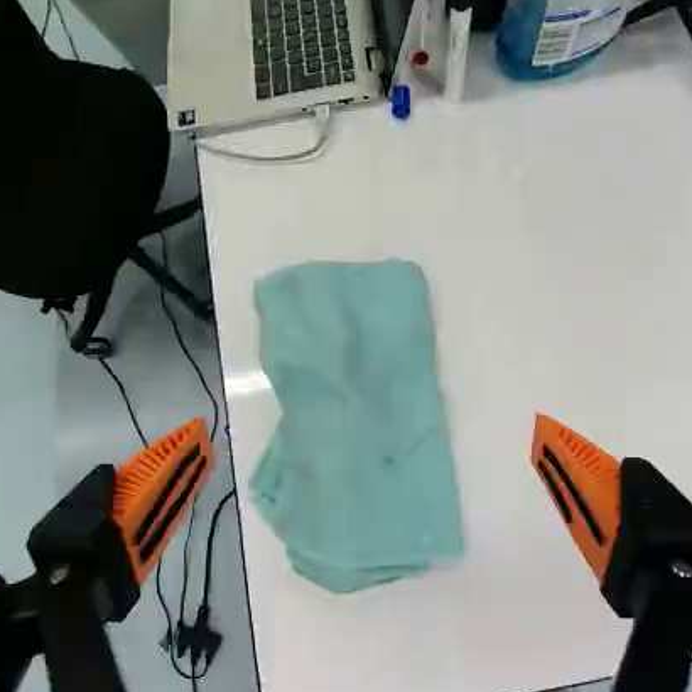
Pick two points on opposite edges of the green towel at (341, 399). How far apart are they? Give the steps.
Real span ≈ 24.3 cm
Opposite edges: (322, 262), (369, 586)
Span in pixels = √((369 − 322)² + (586 − 262)²) = 327 px
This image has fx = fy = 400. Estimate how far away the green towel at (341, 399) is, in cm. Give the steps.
Depth = focal length × real span ÷ span in pixels = 400 × 24.3 ÷ 327 = 29.7 cm
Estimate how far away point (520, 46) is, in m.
0.354
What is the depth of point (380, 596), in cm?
29.6
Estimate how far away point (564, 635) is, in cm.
27.8
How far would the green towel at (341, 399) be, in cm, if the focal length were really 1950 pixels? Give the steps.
Depth = focal length × real span ÷ span in pixels = 1950 × 24.3 ÷ 327 = 144.9 cm
